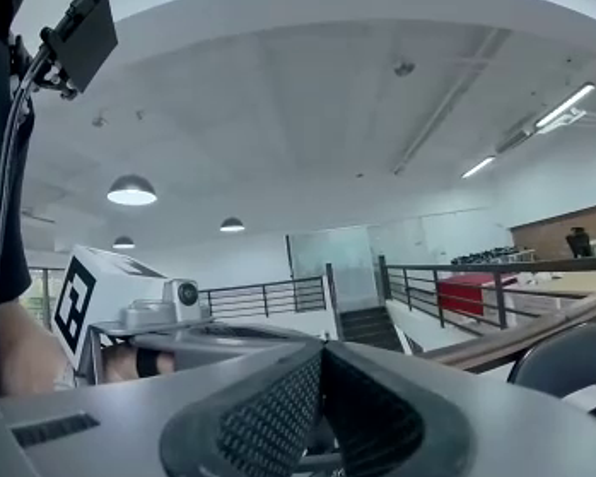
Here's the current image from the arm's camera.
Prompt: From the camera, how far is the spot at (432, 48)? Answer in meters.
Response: The camera is 2.250 meters from the spot at (432, 48).

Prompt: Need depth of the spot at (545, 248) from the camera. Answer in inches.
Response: Its depth is about 172.5 inches.

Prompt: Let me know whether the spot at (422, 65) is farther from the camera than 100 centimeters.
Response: yep

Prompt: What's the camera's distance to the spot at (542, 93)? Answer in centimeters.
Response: 260.0 centimeters, roughly.

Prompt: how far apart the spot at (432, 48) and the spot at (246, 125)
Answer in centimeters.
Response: Straight line: 276.1 centimeters.

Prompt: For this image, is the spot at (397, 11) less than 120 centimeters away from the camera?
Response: yep

